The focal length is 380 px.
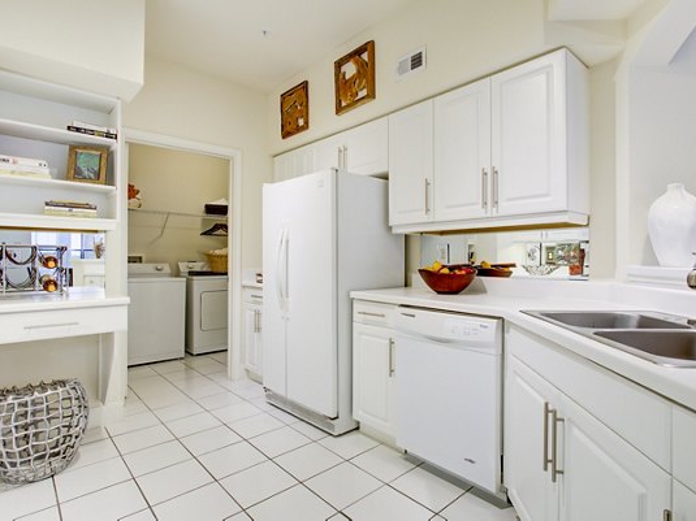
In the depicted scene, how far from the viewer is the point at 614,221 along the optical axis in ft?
6.51

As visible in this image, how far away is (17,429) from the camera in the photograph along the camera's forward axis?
2.02 meters

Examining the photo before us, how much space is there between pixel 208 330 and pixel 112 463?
2438mm

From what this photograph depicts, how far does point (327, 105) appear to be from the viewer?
10.7ft

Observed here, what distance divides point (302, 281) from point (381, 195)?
0.84m

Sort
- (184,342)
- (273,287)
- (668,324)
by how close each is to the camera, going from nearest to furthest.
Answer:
(668,324) < (273,287) < (184,342)

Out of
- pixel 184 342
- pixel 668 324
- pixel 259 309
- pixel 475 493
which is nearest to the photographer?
pixel 668 324

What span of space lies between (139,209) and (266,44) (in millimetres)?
2494

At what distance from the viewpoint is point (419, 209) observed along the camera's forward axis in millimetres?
2536

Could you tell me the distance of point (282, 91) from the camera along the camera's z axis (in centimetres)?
379

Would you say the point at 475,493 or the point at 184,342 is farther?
the point at 184,342

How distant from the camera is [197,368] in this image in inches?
158

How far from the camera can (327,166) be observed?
3.35 metres

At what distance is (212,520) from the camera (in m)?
1.66

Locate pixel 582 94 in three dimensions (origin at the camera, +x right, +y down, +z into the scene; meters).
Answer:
(1.26, -0.89, 2.01)

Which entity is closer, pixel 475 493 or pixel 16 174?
pixel 475 493

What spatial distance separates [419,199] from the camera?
99.8 inches

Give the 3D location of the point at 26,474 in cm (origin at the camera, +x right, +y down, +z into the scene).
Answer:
(-160, 107, 195)

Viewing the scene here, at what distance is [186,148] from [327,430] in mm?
2667

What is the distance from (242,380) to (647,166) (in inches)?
136

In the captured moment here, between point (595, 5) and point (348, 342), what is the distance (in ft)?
7.31

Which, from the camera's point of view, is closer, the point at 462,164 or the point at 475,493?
the point at 475,493

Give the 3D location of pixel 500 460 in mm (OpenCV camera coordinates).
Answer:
(675, 887, 1671)
